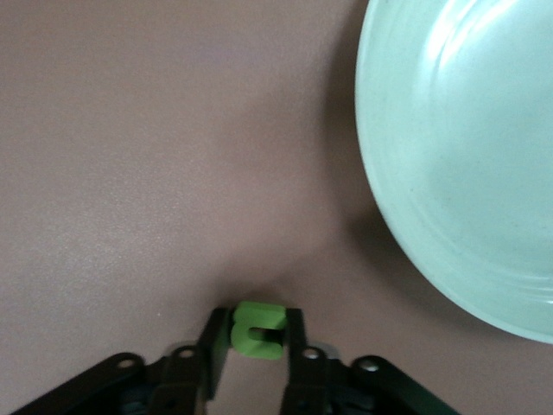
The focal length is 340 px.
(1) the depth at the green letter located at (x=251, y=343) in inches? Number only.
Solution: 5.8
(2) If I'm looking through this camera, how far away is the point at (x=251, y=205) in inches? Number only.
Solution: 5.9
(3) I'm checking: the point at (x=59, y=151) further than 4.5 inches from the camera? True or false?
Solution: true
